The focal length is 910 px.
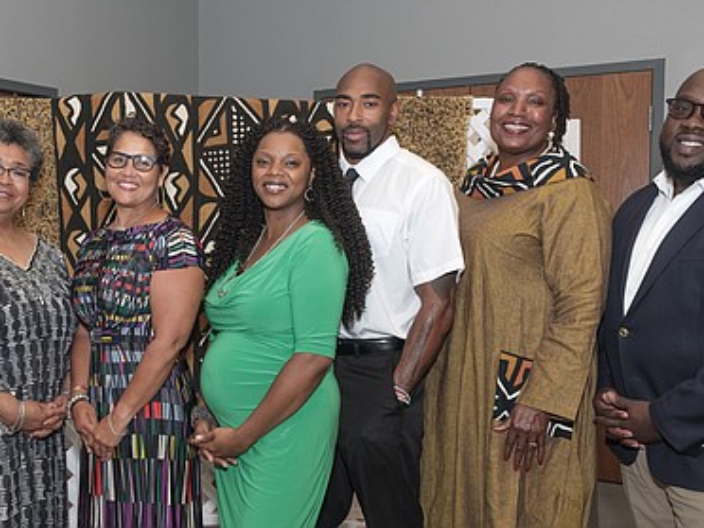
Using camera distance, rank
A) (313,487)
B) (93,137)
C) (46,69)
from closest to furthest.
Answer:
1. (313,487)
2. (93,137)
3. (46,69)

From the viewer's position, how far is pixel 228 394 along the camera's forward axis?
207 centimetres

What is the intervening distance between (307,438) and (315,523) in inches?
8.7

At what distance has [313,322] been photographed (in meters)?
1.99

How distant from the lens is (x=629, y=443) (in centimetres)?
231

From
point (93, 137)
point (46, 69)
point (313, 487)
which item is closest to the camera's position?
point (313, 487)

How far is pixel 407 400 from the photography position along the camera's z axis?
2.28 m

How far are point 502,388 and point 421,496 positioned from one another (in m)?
0.40

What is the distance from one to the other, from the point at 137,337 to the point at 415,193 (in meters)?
0.79

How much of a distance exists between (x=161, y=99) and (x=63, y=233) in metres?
0.59

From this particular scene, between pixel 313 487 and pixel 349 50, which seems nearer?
pixel 313 487

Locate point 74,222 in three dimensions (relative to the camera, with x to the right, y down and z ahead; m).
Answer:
(-0.98, -0.15, 3.13)

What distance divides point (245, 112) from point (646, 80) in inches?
92.5

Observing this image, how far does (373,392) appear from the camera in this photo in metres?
2.25

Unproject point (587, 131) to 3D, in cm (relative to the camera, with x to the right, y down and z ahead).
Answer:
(121, -68, 482)

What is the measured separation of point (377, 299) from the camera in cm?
231

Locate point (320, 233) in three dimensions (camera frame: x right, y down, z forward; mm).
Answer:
(-71, -68, 2031)

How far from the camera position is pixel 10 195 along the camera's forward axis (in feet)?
6.94

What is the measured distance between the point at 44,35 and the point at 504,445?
3716mm

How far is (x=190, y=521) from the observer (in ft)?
7.06

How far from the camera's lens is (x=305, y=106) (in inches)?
130

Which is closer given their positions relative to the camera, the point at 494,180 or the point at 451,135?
the point at 494,180

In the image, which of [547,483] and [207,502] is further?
[207,502]
